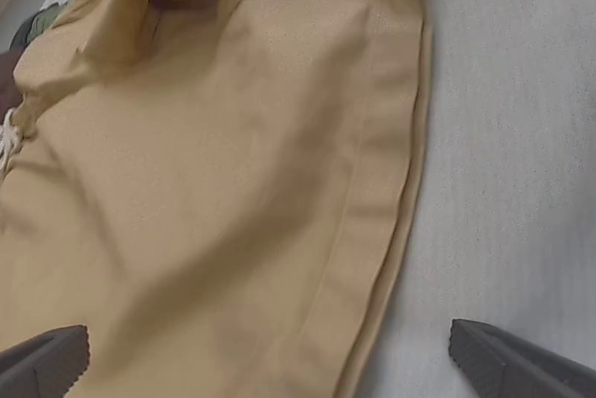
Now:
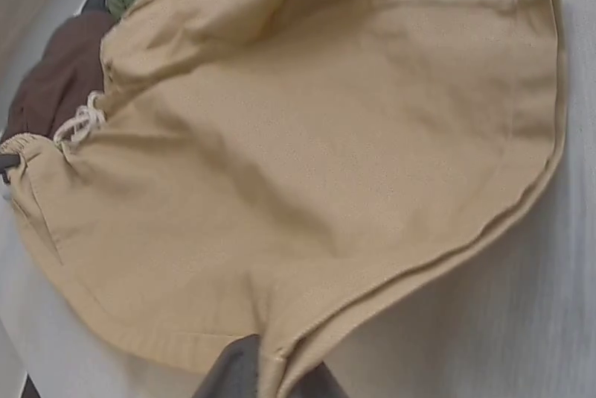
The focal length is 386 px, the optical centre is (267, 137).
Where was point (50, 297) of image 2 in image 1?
out of view
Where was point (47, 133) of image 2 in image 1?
out of view
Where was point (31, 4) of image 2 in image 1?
out of view
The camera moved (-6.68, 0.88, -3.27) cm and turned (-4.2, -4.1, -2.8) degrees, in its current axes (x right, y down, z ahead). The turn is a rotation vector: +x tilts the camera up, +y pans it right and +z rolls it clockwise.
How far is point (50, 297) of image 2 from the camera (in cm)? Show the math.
Same point in image 1: out of view, so can't triangulate
Estimated depth: about 36.1 cm
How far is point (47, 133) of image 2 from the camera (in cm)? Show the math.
Same point in image 1: out of view, so can't triangulate
Estimated depth: about 51.6 cm
